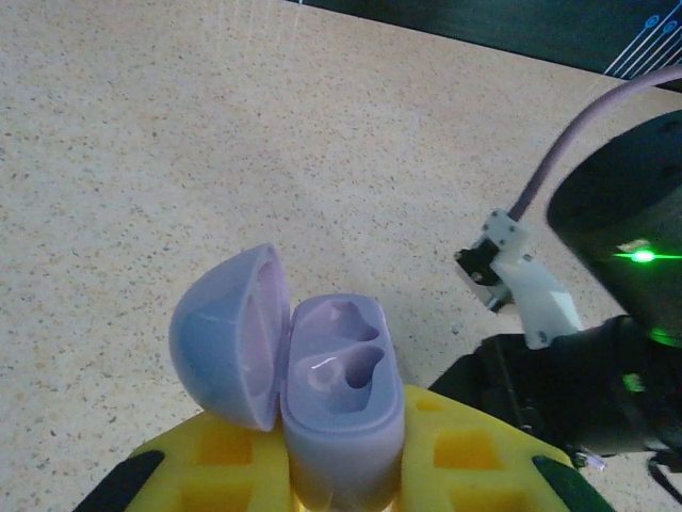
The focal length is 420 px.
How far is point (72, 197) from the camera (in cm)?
29.4
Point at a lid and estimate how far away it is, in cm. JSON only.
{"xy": [228, 336], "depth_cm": 5.9}
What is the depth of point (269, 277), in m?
0.087
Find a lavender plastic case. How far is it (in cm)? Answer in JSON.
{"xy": [245, 360], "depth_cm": 6.2}
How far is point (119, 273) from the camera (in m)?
0.276
